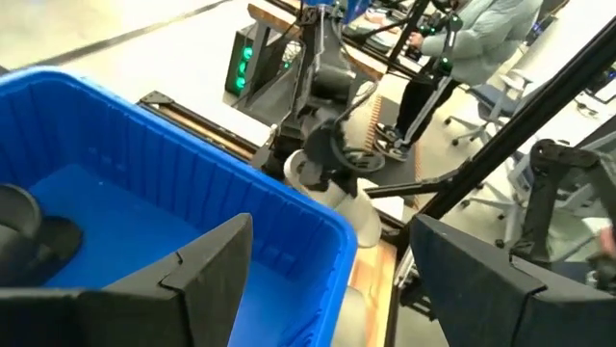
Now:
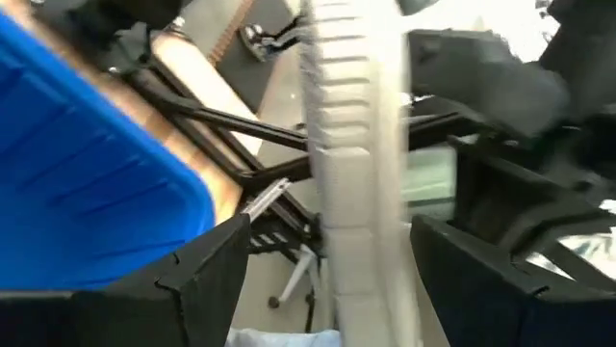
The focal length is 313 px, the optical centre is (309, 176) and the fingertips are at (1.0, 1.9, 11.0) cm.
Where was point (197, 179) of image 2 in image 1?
[338, 214]
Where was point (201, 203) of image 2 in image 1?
[343, 231]
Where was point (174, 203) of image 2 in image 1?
[329, 238]
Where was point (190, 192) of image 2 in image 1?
[335, 224]
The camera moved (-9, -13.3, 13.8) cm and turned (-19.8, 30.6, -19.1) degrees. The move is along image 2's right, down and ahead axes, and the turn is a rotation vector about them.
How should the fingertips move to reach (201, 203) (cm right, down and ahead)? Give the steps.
Match in image 1: (343, 231)
Lens distortion: small
Corrected for the turn = (343, 231) rotated by (19.8, -30.6, 19.1) degrees = (166, 99)
Disparity in y = 99 - 203 = -104 px
Pixels from centre = 99 - 176 = -77 px
Depth = (focal length * move down - pixels from centre * move ahead) / disparity = (313 * (-13.3) - (-77) * 13.8) / (-104) = (-4162.9 - (-1062.6)) / (-104) = -3100.3 / (-104) = 29.8 cm
Right of the camera = (x - centre x) * depth / focal length = (201 - 309) * 29.8 / 313 = -10.3 cm
Down from the camera = (y - centre y) * depth / focal length = (203 - 176) * 29.8 / 313 = 2.6 cm
Offset = (right, down, depth) - fingertips = (-10.3, 2.6, 29.8) - (1.0, 1.9, 11.0) = (-11.3, 0.7, 18.8) cm
Would closing now pinch that exact spot? no
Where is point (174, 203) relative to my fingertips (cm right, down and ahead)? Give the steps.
Match in image 1: (329, 238)
Lens distortion: small
Corrected for the turn = (329, 238) rotated by (19.8, -30.6, 19.1) degrees = (147, 101)
Disparity in y = 101 - 203 = -102 px
Pixels from centre = 101 - 176 = -75 px
Depth = (focal length * move down - pixels from centre * move ahead) / disparity = (313 * (-13.3) - (-75) * 13.8) / (-102) = (-4162.9 - (-1035)) / (-102) = -3127.9 / (-102) = 30.7 cm
Right of the camera = (x - centre x) * depth / focal length = (174 - 309) * 30.7 / 313 = -13.2 cm
Down from the camera = (y - centre y) * depth / focal length = (203 - 176) * 30.7 / 313 = 2.6 cm
Offset = (right, down, depth) - fingertips = (-13.2, 2.6, 30.7) - (1.0, 1.9, 11.0) = (-14.2, 0.7, 19.7) cm
Would closing now pinch that exact spot? no
